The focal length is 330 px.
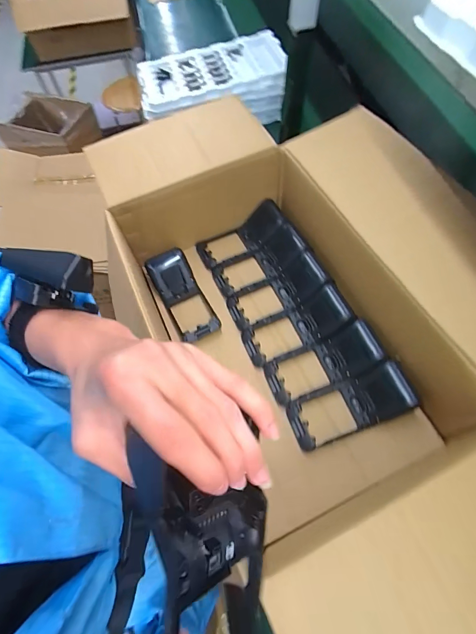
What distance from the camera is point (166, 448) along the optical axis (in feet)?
0.52

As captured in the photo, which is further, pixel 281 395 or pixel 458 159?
pixel 458 159

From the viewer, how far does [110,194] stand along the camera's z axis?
0.61 metres

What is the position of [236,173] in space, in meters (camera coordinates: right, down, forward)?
(-0.003, -0.243, 0.568)

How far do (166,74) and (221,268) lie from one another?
29.24 inches

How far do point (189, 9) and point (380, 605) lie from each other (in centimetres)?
200.9

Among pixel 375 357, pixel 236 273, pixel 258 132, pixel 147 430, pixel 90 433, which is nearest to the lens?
pixel 147 430

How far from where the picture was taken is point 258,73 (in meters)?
0.92

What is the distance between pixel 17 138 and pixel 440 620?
93.17 inches

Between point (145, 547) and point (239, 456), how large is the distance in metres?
0.24

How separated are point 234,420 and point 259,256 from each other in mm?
479

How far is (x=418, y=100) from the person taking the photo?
3.163 ft

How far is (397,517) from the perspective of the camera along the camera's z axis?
0.34 metres

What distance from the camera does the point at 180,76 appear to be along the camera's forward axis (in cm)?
98.5

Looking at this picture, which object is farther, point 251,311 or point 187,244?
point 187,244

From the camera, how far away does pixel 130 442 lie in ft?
0.64

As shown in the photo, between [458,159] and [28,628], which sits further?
[458,159]

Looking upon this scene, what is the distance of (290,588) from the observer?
342 mm

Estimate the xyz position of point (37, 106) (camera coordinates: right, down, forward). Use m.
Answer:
(-1.133, -1.189, 1.902)

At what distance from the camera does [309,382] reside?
51.7 cm

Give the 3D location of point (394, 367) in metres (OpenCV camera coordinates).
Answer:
(0.222, 0.072, 0.472)

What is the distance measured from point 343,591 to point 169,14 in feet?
6.79

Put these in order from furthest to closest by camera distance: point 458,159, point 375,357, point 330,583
point 458,159 > point 375,357 > point 330,583
